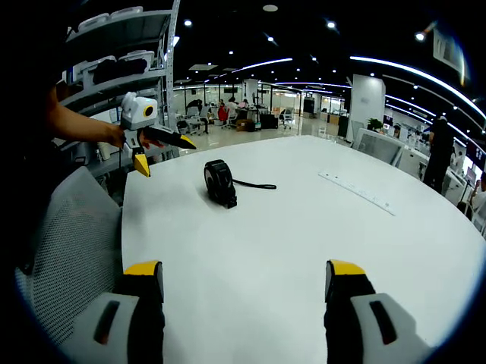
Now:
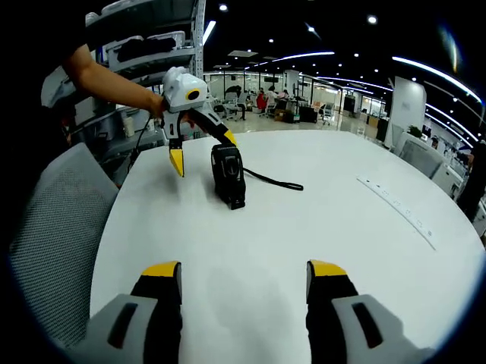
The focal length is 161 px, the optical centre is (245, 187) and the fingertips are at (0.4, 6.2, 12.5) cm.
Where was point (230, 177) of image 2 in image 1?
[224, 185]
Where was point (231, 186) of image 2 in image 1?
[224, 191]
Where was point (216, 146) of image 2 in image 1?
[209, 163]
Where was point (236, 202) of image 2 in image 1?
[231, 202]
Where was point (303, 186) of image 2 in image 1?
[276, 185]
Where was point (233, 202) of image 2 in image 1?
[228, 202]
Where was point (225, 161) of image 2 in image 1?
[219, 174]
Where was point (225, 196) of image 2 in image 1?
[220, 199]
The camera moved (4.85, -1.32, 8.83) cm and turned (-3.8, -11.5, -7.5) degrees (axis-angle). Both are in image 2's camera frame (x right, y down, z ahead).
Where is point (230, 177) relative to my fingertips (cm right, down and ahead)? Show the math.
In image 1: (224, 185)
Lens distortion: small
With the camera's turn undone = (224, 185) rotated by (3.8, 11.5, 7.5) degrees = (257, 174)
Parallax in x = 257 − 230 = 27 px
Pixels from centre = 257 − 245 = 12 px
Depth = (focal length × move right − pixels from centre × move ahead) / parallax = (161 × 4.85 − 12 × 8.83) / 27 = (780.85 − 105.96) / 27 = 674.89 / 27 = 25.0 cm
Right of the camera = (x − centre x) × depth / focal length = (230 − 245) × 25.0 / 161 = -2.3 cm
Down from the camera = (y − centre y) × depth / focal length = (177 − 187) × 25.0 / 161 = -1.6 cm
Offset = (right, down, depth) − fingertips = (-2.3, -1.6, 25.0) − (0.4, 6.2, 12.5) = (-2.7, -7.8, 12.5) cm
Between the fingers? no
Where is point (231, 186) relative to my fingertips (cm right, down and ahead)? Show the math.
In image 1: (224, 191)
Lens distortion: small
With the camera's turn undone = (224, 191) rotated by (3.8, 11.5, 7.5) degrees = (257, 180)
Parallax in x = 257 − 231 = 26 px
Pixels from centre = 257 − 245 = 12 px
Depth = (focal length × move right − pixels from centre × move ahead) / parallax = (161 × 4.85 − 12 × 8.83) / 26 = (780.85 − 105.96) / 26 = 674.89 / 26 = 26.0 cm
Right of the camera = (x − centre x) × depth / focal length = (231 − 245) × 26.0 / 161 = -2.3 cm
Down from the camera = (y − centre y) × depth / focal length = (186 − 187) × 26.0 / 161 = -0.2 cm
Offset = (right, down, depth) − fingertips = (-2.3, -0.2, 26.0) − (0.4, 6.2, 12.5) = (-2.7, -6.4, 13.5) cm
Between the fingers? no
